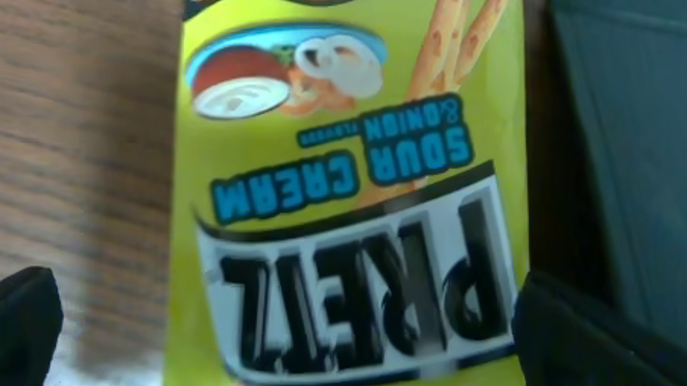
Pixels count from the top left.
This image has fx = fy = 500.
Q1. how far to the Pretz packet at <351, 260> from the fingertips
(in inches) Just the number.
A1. 0.6

